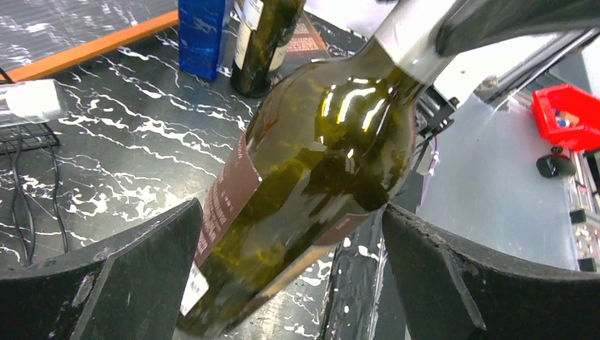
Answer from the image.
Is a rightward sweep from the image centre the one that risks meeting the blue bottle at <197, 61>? no
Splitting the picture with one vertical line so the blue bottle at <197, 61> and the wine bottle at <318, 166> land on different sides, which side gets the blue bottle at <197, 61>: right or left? left
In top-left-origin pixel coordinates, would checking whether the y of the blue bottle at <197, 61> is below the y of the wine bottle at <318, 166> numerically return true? yes
